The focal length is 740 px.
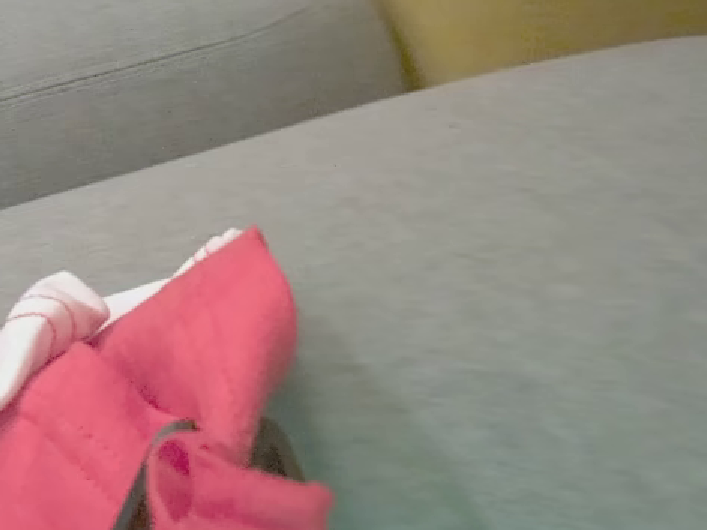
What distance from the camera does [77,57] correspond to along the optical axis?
1.276 feet

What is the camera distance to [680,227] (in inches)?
7.92

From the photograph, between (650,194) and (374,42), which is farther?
(374,42)

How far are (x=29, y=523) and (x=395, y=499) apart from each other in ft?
0.217

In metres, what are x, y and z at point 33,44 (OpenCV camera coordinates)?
(-0.168, -0.117, 0.388)

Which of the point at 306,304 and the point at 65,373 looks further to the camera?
the point at 306,304

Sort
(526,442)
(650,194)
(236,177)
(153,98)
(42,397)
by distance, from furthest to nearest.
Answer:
(153,98) → (236,177) → (650,194) → (526,442) → (42,397)

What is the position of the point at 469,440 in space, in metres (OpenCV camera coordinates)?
(0.022, 0.034, 0.147)

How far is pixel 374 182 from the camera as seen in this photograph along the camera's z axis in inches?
8.98

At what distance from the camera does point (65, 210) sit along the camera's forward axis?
0.765 ft

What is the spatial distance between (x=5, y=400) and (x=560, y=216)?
14.6cm

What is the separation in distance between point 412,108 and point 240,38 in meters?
0.174

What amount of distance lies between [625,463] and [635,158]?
11.2cm

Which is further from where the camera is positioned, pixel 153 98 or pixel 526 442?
pixel 153 98

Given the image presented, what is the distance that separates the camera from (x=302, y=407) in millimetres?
154

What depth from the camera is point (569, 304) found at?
7.02 inches

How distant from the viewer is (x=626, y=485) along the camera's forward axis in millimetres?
139

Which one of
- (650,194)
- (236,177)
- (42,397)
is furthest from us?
(236,177)

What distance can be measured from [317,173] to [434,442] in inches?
4.42

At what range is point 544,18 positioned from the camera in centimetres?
40.0

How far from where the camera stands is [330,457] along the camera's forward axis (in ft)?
0.474

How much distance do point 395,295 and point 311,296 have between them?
20 mm

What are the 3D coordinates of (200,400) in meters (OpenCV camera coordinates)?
(-0.023, 0.021, 0.111)
